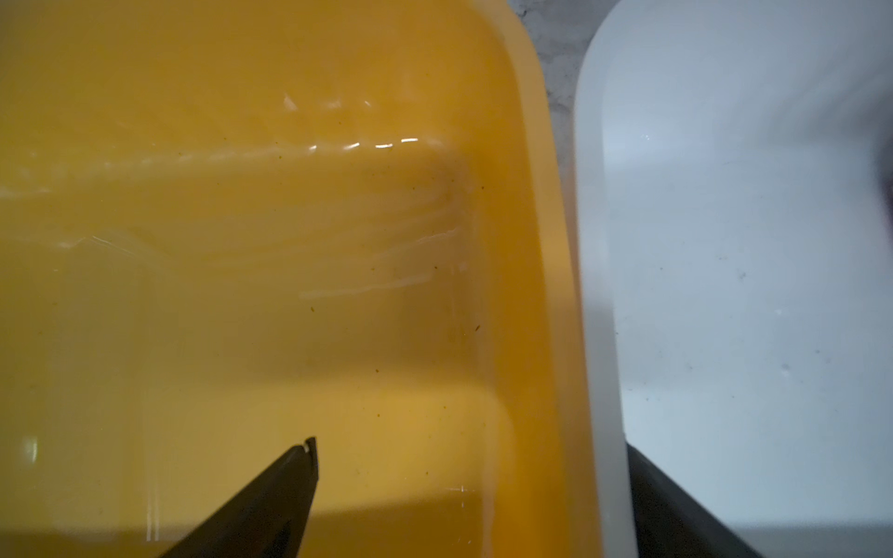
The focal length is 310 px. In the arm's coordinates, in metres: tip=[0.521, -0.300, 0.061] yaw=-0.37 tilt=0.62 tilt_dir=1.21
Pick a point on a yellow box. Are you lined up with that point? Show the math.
Yellow box: pixel (531, 144)
Spot straight below the gripper: (456, 419)
Gap right in the image ≈ 0.021 m
Gap up in the image ≈ 0.084 m
Image right, in the arm's axes = (cos(yaw), sin(yaw)) = (cos(-0.37), sin(-0.37)) = (0.932, -0.362)
Image up, in the arm's axes = (-sin(yaw), cos(yaw)) = (0.362, 0.932)
Move = gap right * image right + gap up * image up = 0.021 * (0.932, -0.362) + 0.084 * (0.362, 0.932) = (0.050, 0.071) m
Target = tip + move = (0.521, -0.300) + (0.050, 0.071) = (0.571, -0.229) m
Distance to move = sqrt(0.050^2 + 0.071^2) = 0.087 m
Lined up (within 0.02 m)? 0.087 >= 0.02, so no
